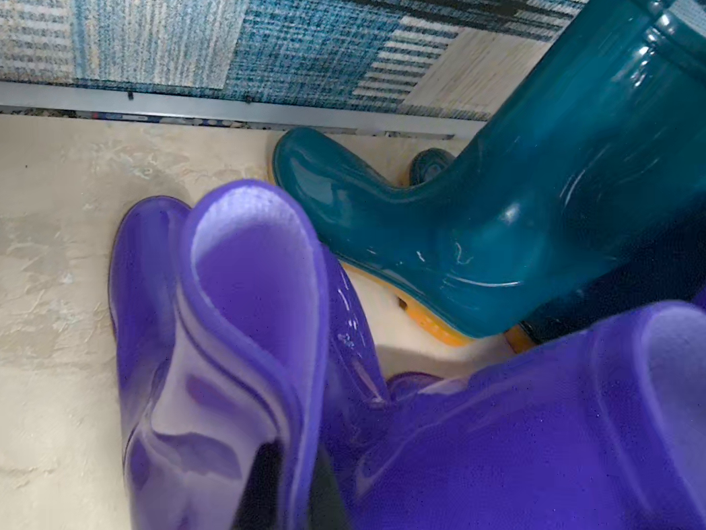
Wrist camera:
Going straight from point (x=426, y=186) to the teal boot at pixel (x=545, y=211) covers 8.2 cm.
Point (x=99, y=9) sits 30.4 cm from the camera.
distance from point (x=271, y=52) to point (x=124, y=163) is roughly 15.8 cm
Checking point (x=182, y=181) against point (x=589, y=519), the farther from the camera turns out to be point (x=182, y=181).
The distance from the camera to the teal boot at pixel (x=545, y=211) is 32.4 cm.
From the viewpoint of this photo, point (x=426, y=186) is 34.8 cm away.
Taking point (x=681, y=479) as the reference, point (x=124, y=163) is farther away by 21.8 cm.
